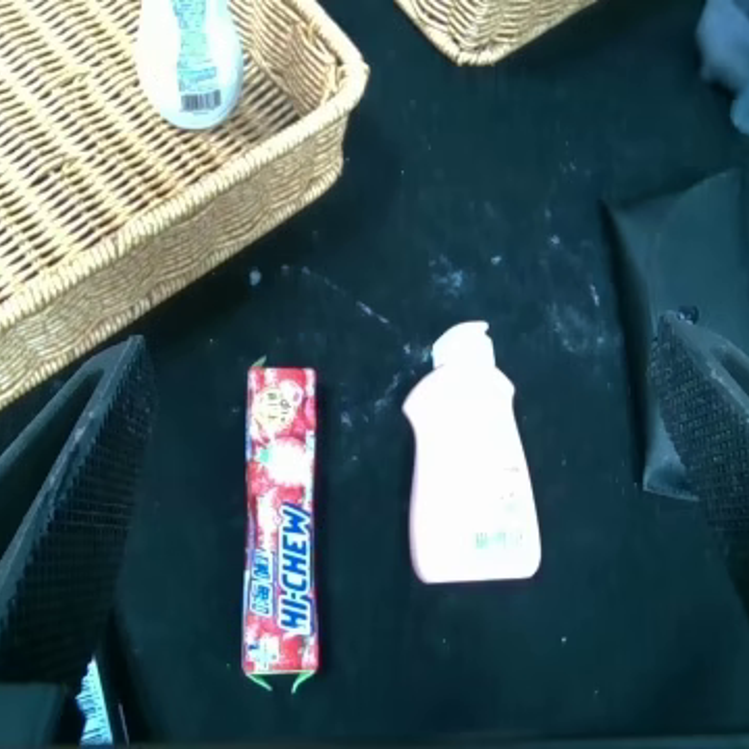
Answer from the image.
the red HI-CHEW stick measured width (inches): 1.1
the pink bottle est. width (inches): 1.9
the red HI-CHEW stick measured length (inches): 4.9
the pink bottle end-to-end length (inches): 4.5
